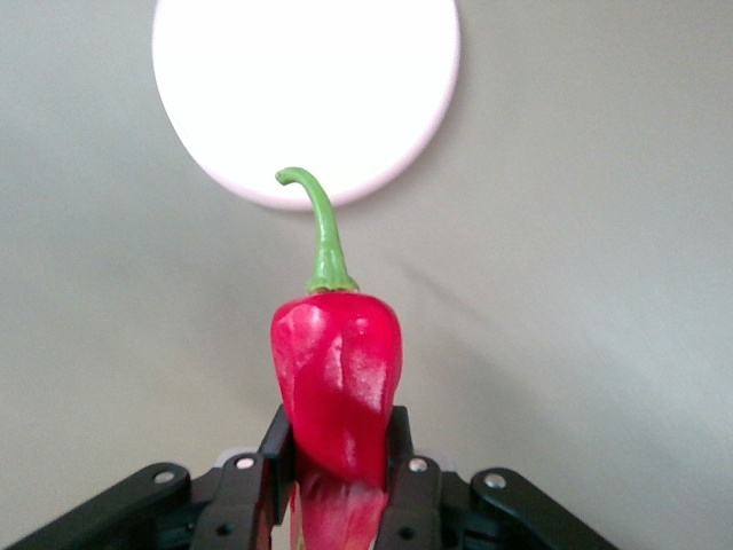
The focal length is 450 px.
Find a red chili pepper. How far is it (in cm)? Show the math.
Position in the image: (336, 395)
Opposite edges: (274, 359), (402, 359)
Span in the image = 402 - 274 = 128 px
Physical span ≈ 3.8 cm
Depth = focal length × physical span / span in the image = 450 × 3.8 / 128 = 13.4 cm
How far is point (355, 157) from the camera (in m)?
0.29
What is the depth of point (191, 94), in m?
0.30
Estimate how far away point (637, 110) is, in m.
0.27
